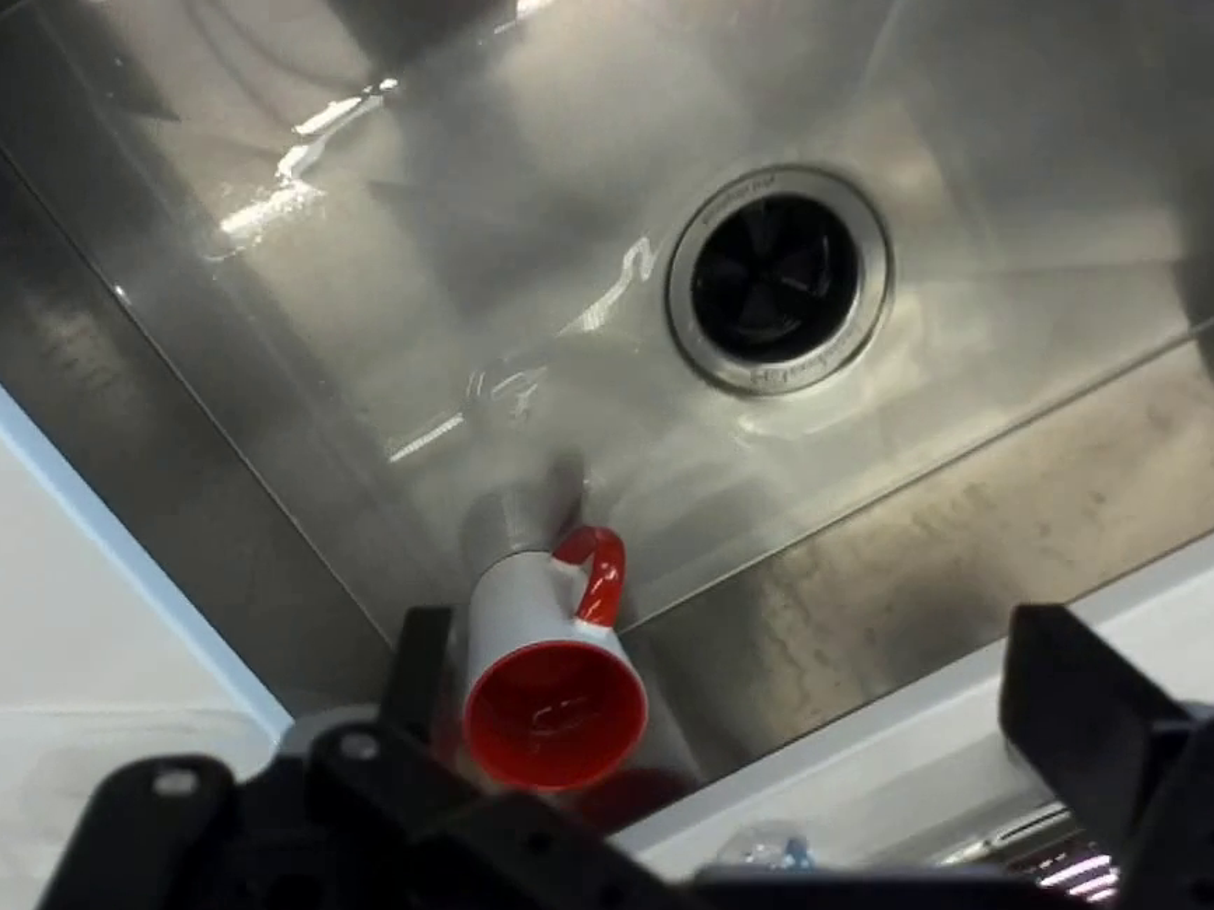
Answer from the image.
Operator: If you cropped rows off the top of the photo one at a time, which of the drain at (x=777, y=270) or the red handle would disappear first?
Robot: the drain
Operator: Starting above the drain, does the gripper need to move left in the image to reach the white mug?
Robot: yes
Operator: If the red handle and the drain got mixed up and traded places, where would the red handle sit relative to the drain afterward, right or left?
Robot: right
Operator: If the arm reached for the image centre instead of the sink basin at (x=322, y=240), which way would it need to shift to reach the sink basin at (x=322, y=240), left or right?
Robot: left
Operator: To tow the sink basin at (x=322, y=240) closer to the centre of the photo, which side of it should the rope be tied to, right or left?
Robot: right
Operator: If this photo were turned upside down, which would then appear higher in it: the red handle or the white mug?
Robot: the white mug
